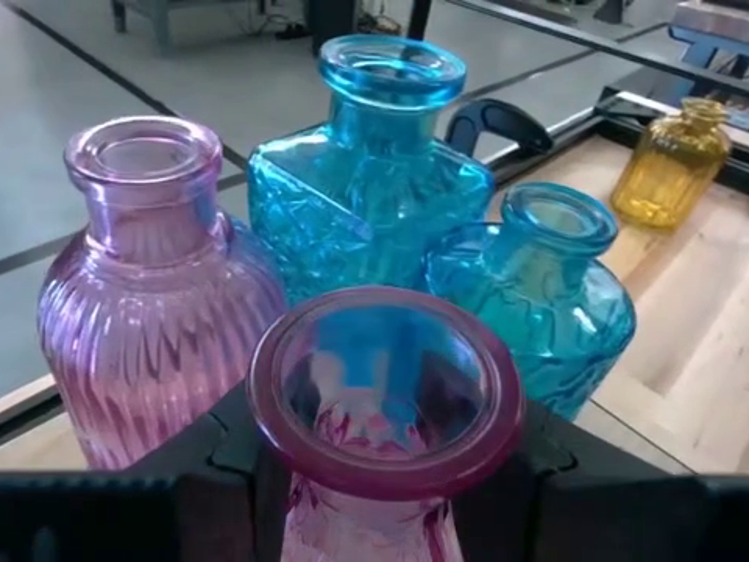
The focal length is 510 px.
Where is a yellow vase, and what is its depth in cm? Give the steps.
Pixel: (682, 150)
Edge pixels: (640, 142), (711, 185)
Size in the image = sqrt((711 - 640)**2 + (185 - 142)**2) = 83 px
Real size ~ 6.3 cm
Distance = focal length * real size / size in the image = 510 * 6.3 / 83 = 38.7 cm
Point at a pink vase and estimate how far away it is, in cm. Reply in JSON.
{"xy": [384, 387], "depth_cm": 9.4}
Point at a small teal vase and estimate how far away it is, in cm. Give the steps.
Pixel: (515, 270)
Edge pixels: (493, 223), (618, 356)
Size in the image = sqrt((618 - 493)**2 + (356 - 223)**2) = 183 px
Real size ~ 4.9 cm
Distance = focal length * real size / size in the image = 510 * 4.9 / 183 = 13.7 cm
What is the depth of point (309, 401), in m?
0.09
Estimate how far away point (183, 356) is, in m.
0.10
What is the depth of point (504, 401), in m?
0.07
